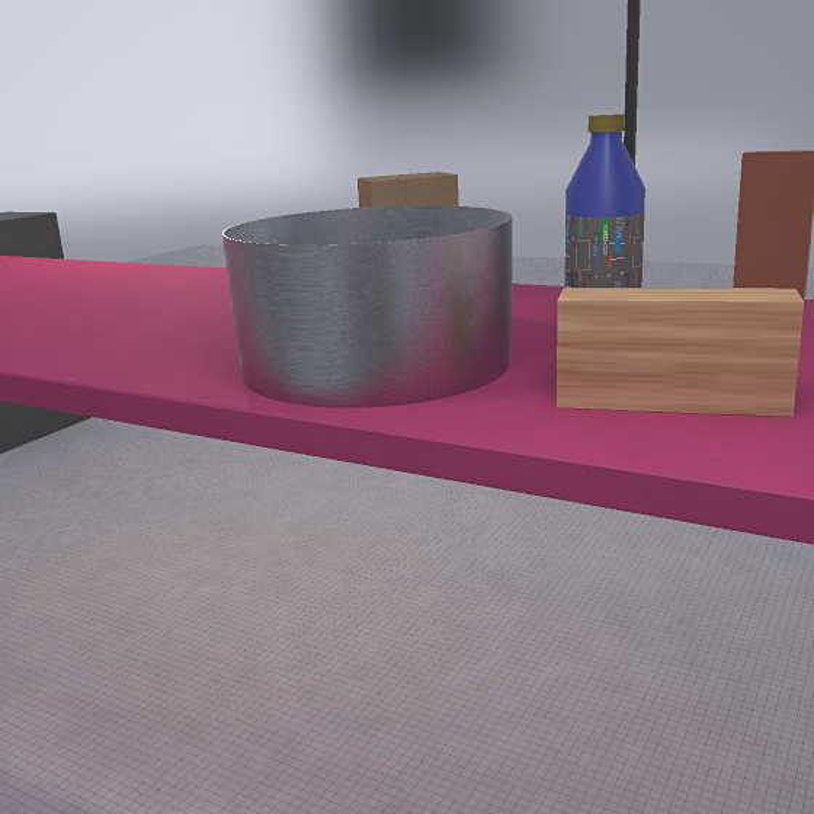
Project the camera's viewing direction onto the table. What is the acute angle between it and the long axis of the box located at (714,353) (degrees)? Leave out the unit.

73

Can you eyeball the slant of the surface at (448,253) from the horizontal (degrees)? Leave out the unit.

90

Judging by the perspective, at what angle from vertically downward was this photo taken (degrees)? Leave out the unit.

71

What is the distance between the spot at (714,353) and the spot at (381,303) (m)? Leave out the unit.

0.23

